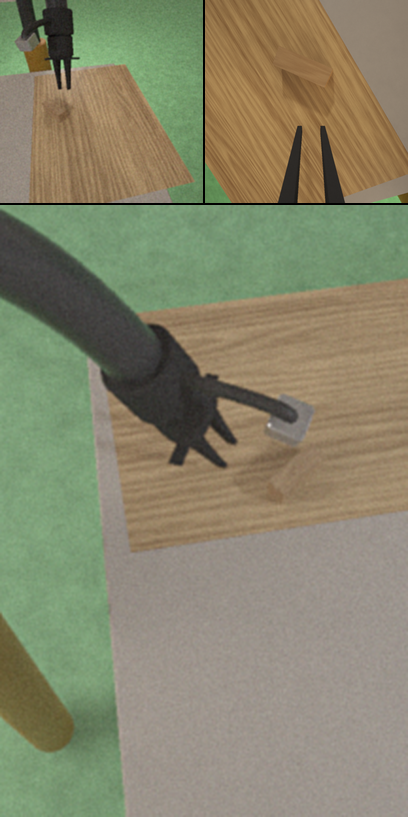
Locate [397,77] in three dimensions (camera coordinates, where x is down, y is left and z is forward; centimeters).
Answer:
(-2.7, -10.5, 13.9)

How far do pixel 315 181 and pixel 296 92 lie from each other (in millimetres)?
133

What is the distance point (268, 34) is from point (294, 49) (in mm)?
41

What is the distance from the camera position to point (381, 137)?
0.152 meters

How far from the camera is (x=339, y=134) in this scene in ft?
0.536

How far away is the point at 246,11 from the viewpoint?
16.6 cm

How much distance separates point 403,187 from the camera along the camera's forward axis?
15.5cm

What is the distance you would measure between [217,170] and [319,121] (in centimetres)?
19.9

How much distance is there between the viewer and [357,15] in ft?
0.455

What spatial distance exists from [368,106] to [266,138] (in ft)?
0.492

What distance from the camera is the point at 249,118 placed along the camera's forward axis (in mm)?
190

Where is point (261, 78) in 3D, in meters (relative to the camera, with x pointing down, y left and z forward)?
(-0.032, 0.062, 0.176)

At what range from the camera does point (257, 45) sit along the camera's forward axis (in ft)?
0.558

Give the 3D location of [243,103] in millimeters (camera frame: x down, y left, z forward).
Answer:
(3, 93, 188)

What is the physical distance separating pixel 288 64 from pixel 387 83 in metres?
0.118

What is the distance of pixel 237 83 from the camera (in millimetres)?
185

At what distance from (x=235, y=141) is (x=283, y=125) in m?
0.088

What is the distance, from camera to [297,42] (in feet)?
0.518
